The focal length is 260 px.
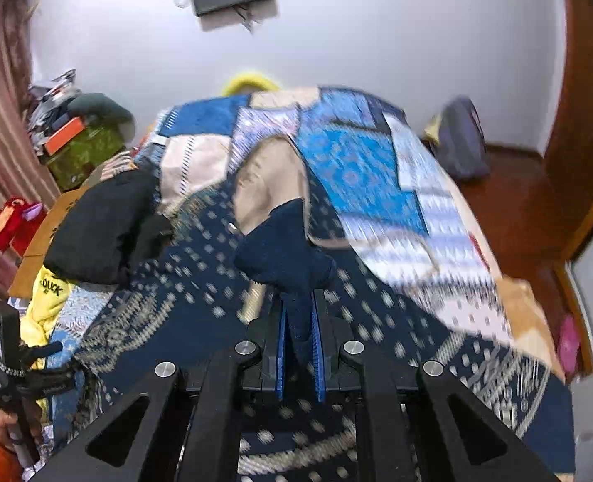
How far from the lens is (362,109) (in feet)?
1.897

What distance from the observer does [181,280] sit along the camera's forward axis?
1.012 feet

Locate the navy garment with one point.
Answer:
(285, 251)

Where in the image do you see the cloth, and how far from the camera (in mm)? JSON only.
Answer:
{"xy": [202, 292], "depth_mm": 294}

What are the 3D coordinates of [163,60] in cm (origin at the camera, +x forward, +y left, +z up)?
(106.0, 76.6, 103.6)

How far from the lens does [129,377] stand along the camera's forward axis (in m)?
0.209

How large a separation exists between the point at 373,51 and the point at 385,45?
0.077m

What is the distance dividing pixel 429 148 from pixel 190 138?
135.2 centimetres

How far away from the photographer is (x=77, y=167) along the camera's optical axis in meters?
1.081

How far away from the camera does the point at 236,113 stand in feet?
2.055

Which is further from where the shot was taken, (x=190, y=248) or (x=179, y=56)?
(x=179, y=56)

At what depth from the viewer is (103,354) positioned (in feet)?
0.783

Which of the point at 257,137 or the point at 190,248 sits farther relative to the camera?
the point at 257,137

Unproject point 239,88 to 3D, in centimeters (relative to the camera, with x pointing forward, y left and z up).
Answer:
(120.7, 31.0, 83.8)

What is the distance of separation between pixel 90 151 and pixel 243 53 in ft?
3.573

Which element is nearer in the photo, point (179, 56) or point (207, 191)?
point (207, 191)

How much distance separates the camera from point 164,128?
564 mm

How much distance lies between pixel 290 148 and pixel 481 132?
4.219ft

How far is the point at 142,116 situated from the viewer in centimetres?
132.4
